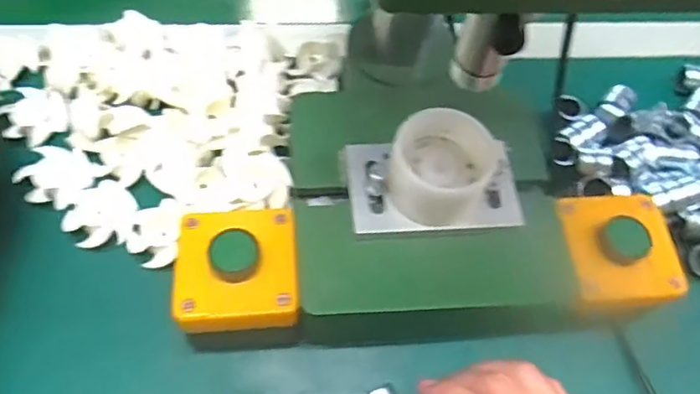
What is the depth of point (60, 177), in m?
0.396
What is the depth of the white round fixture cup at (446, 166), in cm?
33.6
